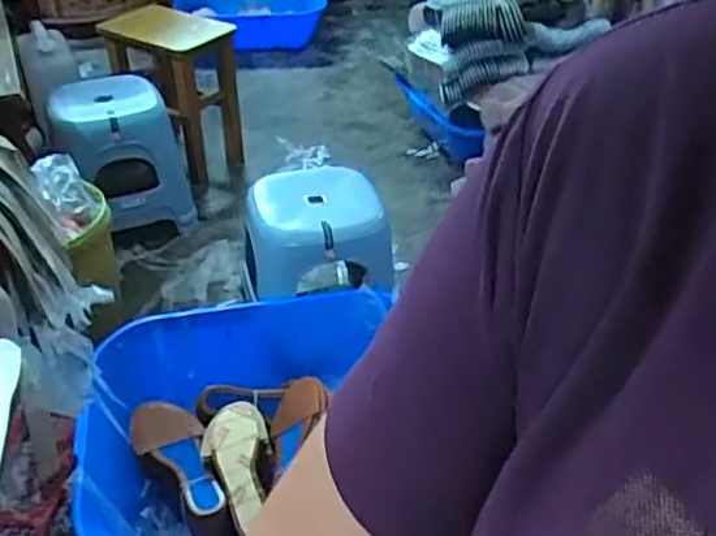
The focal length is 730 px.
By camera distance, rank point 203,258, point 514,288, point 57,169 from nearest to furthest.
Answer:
point 514,288, point 57,169, point 203,258

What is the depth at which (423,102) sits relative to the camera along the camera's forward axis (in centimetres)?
191.8

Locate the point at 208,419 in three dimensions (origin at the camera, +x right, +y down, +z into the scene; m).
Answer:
(-0.246, 0.250, 1.208)

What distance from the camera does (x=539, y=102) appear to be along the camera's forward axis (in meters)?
0.236

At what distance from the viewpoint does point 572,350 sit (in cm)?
20.9

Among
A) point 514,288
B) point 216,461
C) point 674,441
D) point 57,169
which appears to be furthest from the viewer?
point 57,169

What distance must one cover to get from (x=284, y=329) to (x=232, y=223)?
0.581m

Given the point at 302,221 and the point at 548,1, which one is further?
the point at 548,1

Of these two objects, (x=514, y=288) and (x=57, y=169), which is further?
(x=57, y=169)

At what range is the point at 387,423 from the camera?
30.0 centimetres

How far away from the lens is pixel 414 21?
198.2cm

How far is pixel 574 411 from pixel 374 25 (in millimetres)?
2697

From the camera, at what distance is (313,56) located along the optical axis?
2.663 metres

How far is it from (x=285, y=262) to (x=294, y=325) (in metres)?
0.120

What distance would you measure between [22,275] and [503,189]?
26.34 inches

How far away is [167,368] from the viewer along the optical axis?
4.289 feet

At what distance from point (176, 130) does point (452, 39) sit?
0.712 meters

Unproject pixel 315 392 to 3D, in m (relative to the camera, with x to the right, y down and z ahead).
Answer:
(-0.068, 0.200, 1.178)

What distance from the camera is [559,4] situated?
72.46 inches

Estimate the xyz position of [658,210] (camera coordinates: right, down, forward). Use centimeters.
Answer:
(8.2, -1.6, 20.0)

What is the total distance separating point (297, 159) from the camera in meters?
2.103

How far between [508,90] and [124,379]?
108.9 cm

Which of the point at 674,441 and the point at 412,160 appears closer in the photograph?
the point at 674,441
